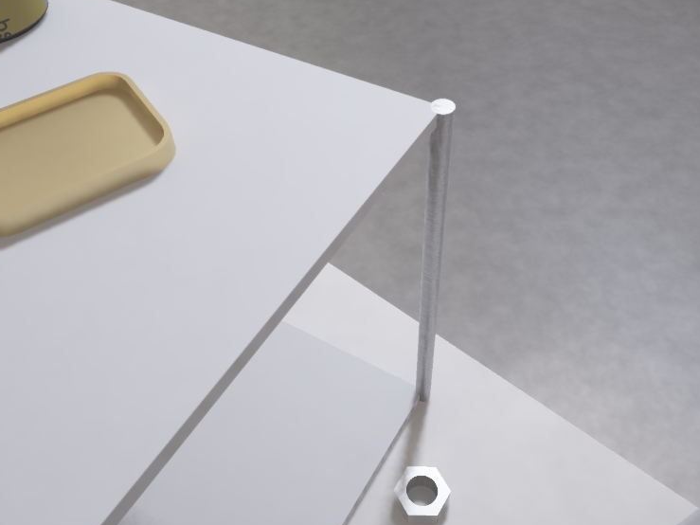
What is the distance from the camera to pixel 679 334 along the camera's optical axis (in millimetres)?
1722

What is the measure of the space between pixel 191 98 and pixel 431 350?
0.274 m

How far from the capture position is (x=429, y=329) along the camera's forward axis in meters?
0.520

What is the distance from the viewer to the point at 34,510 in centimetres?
23.6

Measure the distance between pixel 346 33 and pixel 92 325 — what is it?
8.475ft

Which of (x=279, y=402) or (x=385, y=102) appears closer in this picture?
(x=385, y=102)

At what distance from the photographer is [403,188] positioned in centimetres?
211.3

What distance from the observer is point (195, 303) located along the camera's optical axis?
291 millimetres

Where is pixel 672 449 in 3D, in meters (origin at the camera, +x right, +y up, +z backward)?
(0.723, -0.420, -1.528)

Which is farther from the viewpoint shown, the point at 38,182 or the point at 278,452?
the point at 278,452

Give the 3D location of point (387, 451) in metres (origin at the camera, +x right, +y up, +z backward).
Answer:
(0.032, -0.158, -0.572)

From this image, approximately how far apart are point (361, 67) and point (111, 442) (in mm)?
2424

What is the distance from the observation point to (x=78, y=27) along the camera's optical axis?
440mm

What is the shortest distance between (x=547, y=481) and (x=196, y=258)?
38.1 centimetres

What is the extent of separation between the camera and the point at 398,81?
2.472m

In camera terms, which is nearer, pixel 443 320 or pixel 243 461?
pixel 243 461

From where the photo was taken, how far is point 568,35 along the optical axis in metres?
2.616
